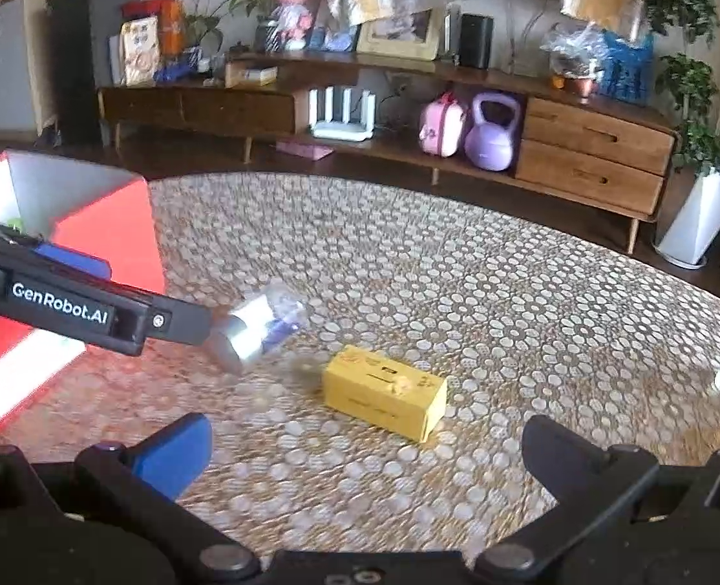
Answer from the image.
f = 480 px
Give the depth of the yellow box at [386, 392] relative to the camera. (in inches) A rough figure will do. Write numbers in words.
=> Eleven inches
What's the depth to the table at [444, 266] (inches)? A rough figure will do. Write numbers in words.
=> Eighteen inches
Work out whether the wooden sideboard at [592, 149] or the jar at [260, 328] is the more distant one.
=> The wooden sideboard
Which is nearer in depth, pixel [44, 448] or pixel [261, 364]?
=> Pixel [44, 448]
